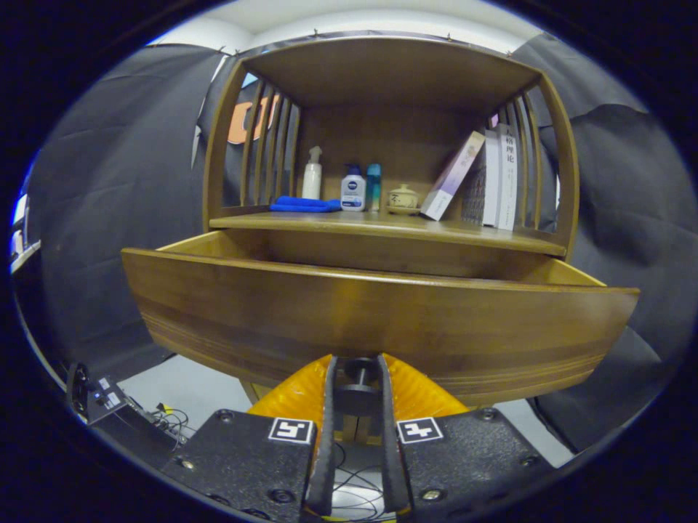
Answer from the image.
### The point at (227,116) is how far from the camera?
It's 0.267 m away.

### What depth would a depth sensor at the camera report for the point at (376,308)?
Estimated at 0.128 m.

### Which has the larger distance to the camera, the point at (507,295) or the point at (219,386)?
Probably the point at (219,386).

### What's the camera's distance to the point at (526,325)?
About 0.116 m.

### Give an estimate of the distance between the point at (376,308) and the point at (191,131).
1.350 m or so.

